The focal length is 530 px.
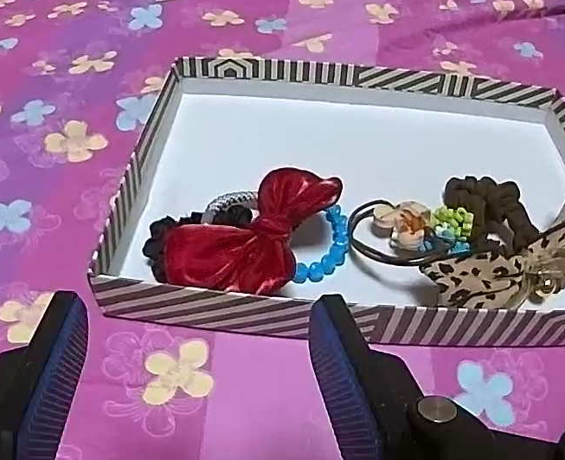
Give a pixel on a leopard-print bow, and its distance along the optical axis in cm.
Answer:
(506,268), 27.9 cm

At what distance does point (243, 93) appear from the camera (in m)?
0.424

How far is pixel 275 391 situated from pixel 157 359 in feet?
0.206

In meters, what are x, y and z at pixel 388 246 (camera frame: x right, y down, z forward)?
(0.066, 0.011, 0.324)

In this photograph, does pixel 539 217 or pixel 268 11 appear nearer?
pixel 539 217

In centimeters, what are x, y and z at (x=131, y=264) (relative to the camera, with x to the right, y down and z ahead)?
(-8.7, 2.1, 30.1)

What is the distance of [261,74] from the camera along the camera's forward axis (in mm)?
412

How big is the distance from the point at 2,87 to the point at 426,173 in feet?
1.254

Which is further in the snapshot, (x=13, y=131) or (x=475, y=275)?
(x=13, y=131)

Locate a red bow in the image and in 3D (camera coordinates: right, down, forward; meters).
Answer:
(255, 234), at (-0.014, 0.002, 0.280)

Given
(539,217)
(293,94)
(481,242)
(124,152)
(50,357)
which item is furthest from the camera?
(293,94)

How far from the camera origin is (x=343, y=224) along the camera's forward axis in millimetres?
325

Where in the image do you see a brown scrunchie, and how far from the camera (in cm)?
(489, 204), 31.8 cm

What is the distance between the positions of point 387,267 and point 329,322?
0.679ft

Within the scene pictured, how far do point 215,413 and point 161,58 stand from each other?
350 millimetres

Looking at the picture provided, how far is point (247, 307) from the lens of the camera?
10.13 inches

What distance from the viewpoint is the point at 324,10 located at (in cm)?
56.3

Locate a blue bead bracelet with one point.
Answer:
(333, 255)

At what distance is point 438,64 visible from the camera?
19.50 inches

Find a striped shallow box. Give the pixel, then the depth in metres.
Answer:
(376, 320), 0.257 metres

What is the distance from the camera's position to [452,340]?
0.886 feet

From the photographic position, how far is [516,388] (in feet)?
0.856
